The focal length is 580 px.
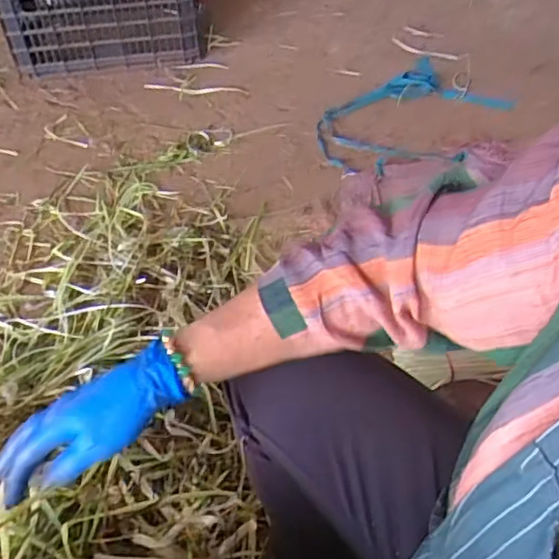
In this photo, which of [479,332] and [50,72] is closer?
[479,332]

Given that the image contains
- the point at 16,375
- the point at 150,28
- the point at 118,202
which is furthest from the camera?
the point at 150,28

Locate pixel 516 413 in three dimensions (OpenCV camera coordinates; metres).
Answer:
(0.116, 0.066, 0.285)

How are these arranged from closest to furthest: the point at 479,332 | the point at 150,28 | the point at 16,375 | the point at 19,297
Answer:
the point at 479,332 < the point at 16,375 < the point at 19,297 < the point at 150,28

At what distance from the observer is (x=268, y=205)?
1.19m

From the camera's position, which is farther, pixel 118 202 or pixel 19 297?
pixel 118 202

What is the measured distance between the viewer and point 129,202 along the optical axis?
119.0cm

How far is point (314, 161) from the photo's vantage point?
1280mm

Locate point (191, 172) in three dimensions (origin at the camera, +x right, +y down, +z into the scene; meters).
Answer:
(-0.190, -0.230, 1.246)

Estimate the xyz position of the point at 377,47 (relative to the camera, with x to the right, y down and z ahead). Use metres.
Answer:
(0.270, -0.641, 1.607)

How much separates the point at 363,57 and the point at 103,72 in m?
0.70

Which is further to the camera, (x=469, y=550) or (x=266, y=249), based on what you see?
(x=266, y=249)

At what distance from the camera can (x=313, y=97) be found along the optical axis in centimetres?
147.3

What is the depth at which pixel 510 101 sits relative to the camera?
1.43 meters

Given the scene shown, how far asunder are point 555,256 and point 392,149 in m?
1.08

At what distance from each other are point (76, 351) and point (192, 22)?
100.9 cm

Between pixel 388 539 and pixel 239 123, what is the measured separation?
1.08m

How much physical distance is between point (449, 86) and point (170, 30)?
0.73 m

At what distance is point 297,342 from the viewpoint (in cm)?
43.4

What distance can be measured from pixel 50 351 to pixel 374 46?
1214mm

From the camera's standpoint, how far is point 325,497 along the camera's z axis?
505 mm

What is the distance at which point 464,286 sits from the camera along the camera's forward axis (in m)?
0.35

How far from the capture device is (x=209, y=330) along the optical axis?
1.391ft
